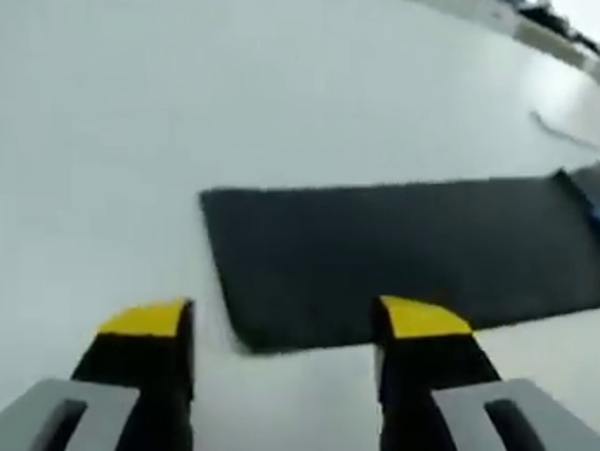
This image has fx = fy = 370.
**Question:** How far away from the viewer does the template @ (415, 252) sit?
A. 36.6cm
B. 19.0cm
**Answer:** B. 19.0cm

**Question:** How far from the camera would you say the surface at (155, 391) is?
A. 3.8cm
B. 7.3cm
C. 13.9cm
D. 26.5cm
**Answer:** B. 7.3cm

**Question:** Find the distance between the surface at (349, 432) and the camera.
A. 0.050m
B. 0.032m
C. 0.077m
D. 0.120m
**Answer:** D. 0.120m

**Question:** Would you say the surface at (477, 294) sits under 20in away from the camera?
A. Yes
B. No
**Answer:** A. Yes

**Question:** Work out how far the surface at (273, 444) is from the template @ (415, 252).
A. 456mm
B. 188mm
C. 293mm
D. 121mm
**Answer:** D. 121mm

